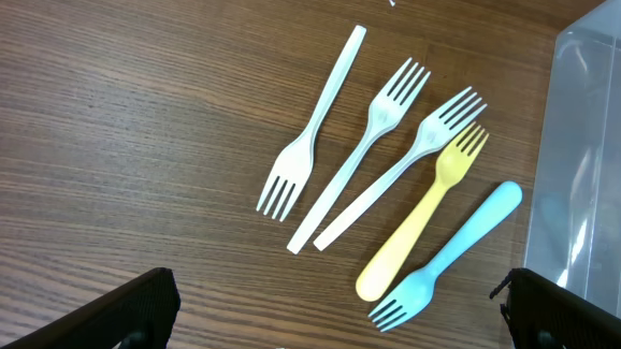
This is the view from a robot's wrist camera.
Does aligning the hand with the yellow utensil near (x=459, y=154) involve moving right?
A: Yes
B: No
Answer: A: Yes
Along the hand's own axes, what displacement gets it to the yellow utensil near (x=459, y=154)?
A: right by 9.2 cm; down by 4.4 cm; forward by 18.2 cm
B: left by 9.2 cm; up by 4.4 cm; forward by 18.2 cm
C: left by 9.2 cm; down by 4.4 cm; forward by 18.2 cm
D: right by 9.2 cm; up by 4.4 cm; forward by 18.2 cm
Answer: A: right by 9.2 cm; down by 4.4 cm; forward by 18.2 cm
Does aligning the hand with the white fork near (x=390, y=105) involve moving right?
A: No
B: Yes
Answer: B: Yes
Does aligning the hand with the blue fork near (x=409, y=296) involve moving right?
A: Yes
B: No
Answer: A: Yes
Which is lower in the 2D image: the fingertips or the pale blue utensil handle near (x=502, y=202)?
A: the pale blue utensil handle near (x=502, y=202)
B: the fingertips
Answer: B: the fingertips
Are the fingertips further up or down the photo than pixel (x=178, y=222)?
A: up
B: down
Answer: B: down
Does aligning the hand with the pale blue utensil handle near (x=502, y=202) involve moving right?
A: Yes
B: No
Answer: A: Yes
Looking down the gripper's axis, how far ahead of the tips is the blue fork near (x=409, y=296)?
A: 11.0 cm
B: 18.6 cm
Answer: A: 11.0 cm
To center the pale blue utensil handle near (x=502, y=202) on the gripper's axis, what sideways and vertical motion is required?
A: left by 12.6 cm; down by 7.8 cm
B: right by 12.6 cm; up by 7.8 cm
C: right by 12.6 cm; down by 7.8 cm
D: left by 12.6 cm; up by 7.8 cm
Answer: C: right by 12.6 cm; down by 7.8 cm
